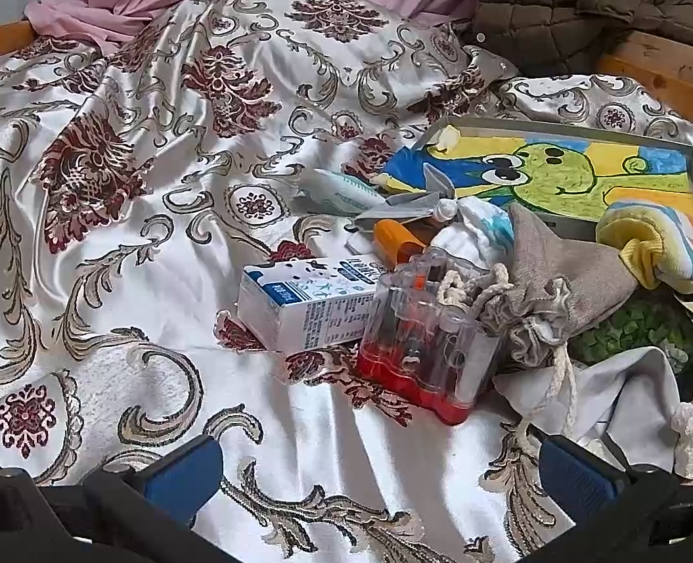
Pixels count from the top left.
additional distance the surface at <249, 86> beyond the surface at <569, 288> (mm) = 446
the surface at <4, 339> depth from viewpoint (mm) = 262
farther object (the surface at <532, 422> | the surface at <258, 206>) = surface at <258, 206>
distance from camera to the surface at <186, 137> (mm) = 501
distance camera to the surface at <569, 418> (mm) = 244
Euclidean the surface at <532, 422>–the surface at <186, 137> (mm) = 441
